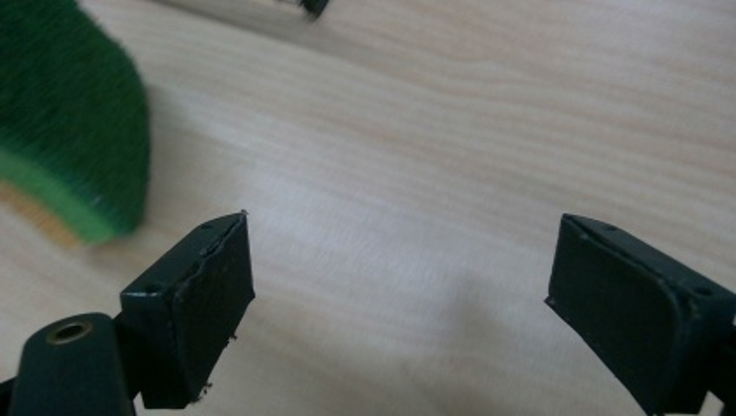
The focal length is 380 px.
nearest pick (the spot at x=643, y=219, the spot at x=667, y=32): the spot at x=643, y=219
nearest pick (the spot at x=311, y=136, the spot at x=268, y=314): the spot at x=268, y=314
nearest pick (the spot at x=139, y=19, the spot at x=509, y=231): the spot at x=509, y=231
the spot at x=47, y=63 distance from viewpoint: 10.1 centimetres
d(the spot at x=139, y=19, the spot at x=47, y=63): 9.0 centimetres
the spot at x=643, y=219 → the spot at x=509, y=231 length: 5.3 centimetres
